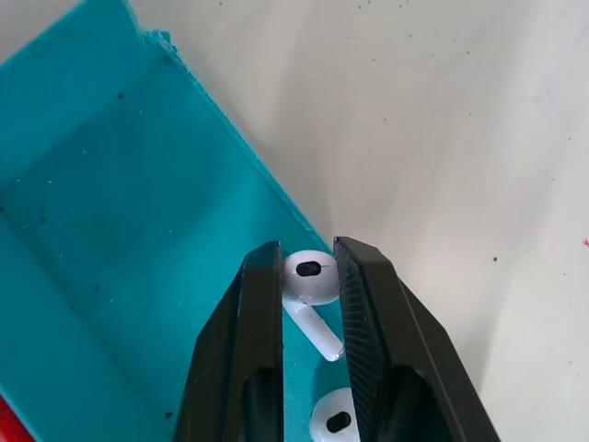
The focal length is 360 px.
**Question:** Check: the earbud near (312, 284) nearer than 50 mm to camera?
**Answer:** No

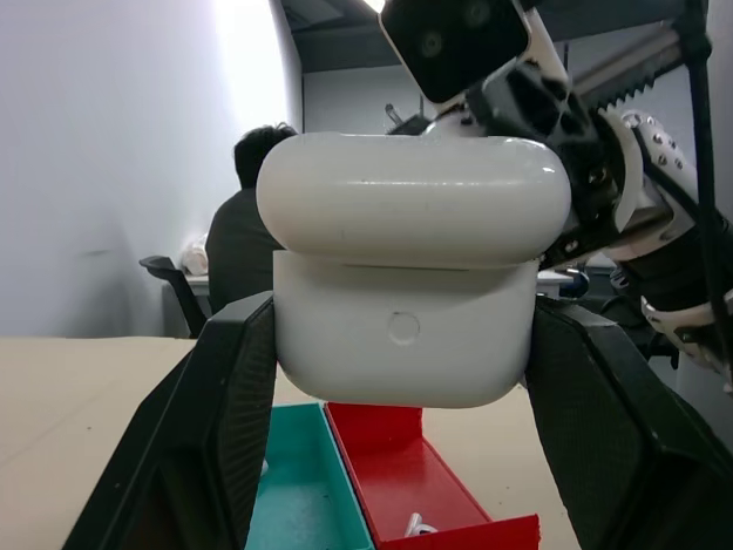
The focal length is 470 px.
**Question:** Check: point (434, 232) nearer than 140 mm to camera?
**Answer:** Yes

